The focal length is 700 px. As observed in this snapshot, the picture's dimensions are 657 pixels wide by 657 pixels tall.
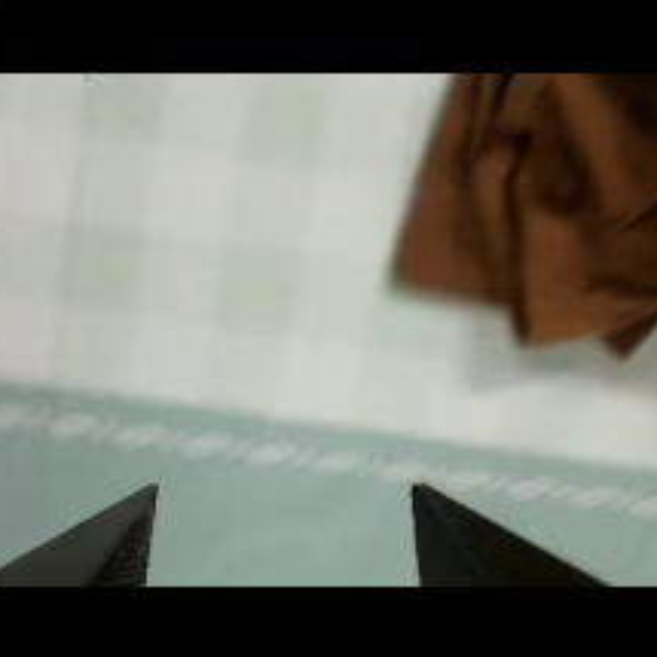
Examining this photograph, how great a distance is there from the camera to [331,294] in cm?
37.1

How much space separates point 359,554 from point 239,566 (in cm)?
6.6

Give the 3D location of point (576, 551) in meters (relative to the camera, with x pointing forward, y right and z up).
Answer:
(0.401, 0.140, -0.127)

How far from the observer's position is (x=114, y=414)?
365 mm

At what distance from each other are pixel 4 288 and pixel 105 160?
0.084 metres

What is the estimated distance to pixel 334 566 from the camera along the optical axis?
38.0 cm

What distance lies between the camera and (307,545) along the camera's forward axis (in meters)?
0.378

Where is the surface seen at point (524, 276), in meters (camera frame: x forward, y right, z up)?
(0.365, 0.099, 0.026)

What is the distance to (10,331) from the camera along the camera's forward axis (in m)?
0.354

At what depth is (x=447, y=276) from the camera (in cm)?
37.4

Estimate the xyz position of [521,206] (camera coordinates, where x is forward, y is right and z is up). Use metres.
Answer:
(0.363, 0.096, 0.061)

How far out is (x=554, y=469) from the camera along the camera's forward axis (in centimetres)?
39.6

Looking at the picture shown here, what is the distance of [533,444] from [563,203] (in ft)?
0.426

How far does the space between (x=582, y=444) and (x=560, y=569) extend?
0.276m

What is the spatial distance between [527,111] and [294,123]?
4.54 inches

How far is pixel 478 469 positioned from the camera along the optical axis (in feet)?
1.274

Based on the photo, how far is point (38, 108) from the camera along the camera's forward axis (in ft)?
1.135

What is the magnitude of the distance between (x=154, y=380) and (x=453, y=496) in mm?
176
